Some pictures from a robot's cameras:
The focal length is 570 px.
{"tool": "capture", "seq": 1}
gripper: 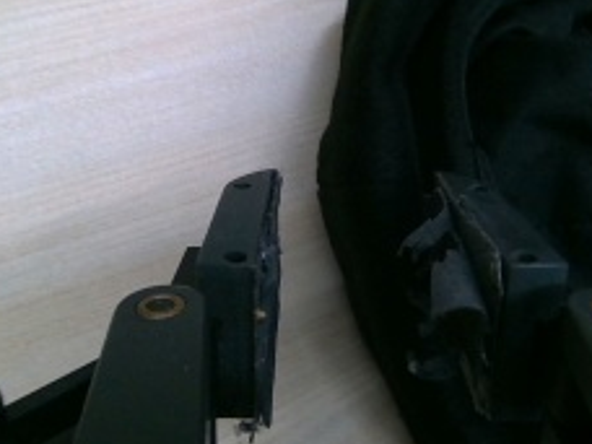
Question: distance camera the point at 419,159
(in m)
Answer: 0.131 m

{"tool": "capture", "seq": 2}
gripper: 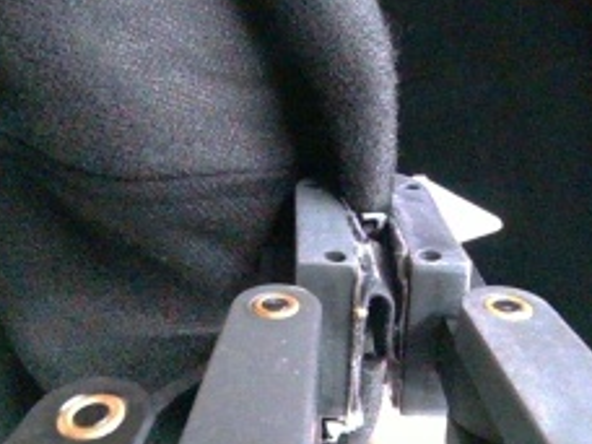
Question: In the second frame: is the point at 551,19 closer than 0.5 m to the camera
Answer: No

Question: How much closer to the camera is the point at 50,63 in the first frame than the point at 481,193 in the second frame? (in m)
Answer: 1.110 m

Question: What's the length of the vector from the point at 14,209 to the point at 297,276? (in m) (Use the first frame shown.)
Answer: 0.074 m

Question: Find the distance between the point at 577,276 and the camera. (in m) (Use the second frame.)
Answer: 1.207 m

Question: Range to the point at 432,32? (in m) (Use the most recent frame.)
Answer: 1.239 m

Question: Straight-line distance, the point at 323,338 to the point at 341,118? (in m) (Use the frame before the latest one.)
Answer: 0.060 m

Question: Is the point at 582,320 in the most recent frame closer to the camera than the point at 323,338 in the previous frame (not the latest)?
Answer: No

